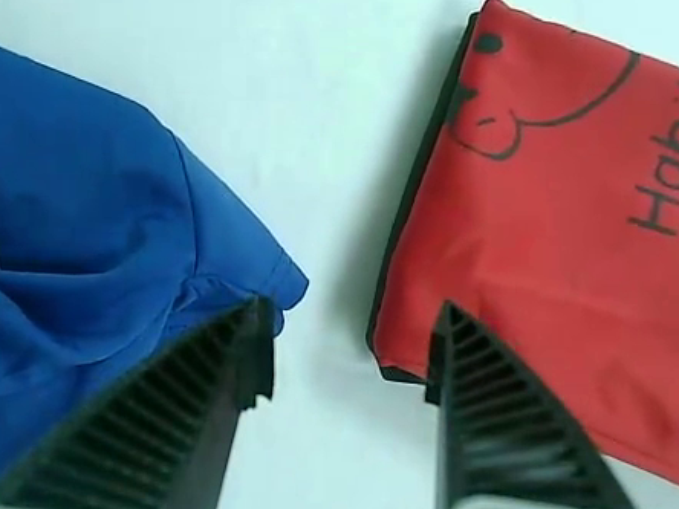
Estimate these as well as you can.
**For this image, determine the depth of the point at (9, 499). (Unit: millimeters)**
Maybe 81 millimeters.

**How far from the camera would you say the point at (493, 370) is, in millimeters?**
About 111 millimeters from the camera.

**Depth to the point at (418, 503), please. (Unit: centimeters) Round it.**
About 26 centimeters.

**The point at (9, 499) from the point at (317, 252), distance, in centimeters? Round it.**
roughly 19 centimeters

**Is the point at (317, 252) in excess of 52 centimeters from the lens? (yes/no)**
No.

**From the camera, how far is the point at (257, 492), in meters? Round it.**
Approximately 0.25 meters.

